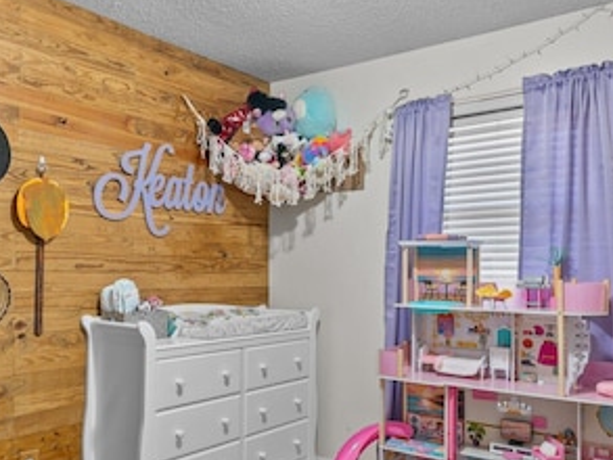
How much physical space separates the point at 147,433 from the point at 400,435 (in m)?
1.28

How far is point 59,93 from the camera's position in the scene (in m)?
2.81

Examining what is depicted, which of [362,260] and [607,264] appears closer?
[607,264]

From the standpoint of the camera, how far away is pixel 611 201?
105 inches

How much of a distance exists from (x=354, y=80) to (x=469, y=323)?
63.8 inches

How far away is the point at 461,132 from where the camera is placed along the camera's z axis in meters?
3.22

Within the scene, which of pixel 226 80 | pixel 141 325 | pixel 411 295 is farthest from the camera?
pixel 226 80

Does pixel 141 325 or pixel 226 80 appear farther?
pixel 226 80

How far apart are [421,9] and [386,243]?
1233mm

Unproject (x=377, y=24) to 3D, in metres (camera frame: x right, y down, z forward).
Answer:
(0.36, -1.03, 3.08)

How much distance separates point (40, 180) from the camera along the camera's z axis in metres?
2.68

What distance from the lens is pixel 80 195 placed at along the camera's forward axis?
2.87 metres

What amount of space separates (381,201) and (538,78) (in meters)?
1.05

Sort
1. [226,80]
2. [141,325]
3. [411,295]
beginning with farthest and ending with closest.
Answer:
[226,80], [411,295], [141,325]

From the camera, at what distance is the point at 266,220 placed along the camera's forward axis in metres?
3.95

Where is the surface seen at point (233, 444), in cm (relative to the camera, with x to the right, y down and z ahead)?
(-38, 110, 294)

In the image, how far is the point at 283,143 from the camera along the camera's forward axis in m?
3.57

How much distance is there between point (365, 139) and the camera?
355 cm

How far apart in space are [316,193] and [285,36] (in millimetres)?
932

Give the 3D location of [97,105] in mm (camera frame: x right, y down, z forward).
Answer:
(-1028, -602, 2965)

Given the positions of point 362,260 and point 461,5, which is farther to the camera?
point 362,260

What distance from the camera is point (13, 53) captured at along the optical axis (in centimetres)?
266

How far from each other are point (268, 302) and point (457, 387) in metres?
1.53
